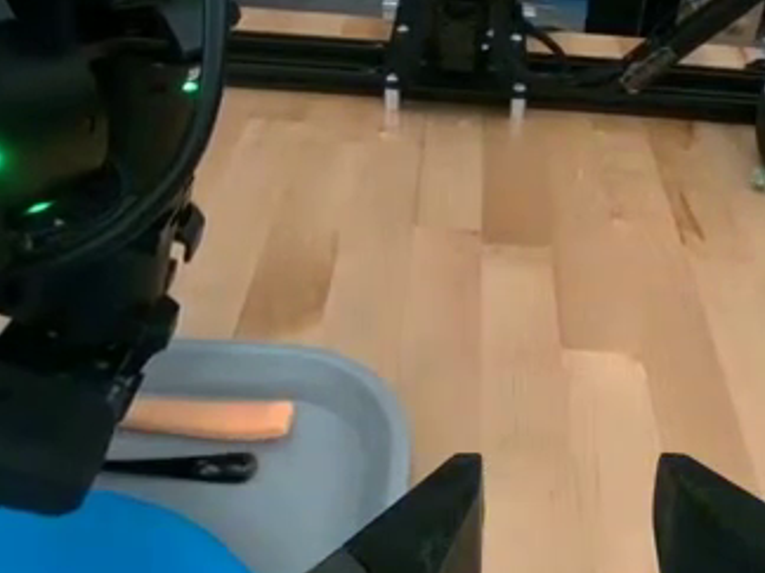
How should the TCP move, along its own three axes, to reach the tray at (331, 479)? 9.2 cm to the left; 12.9 cm down; 23.4 cm forward
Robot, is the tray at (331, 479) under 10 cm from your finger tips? no
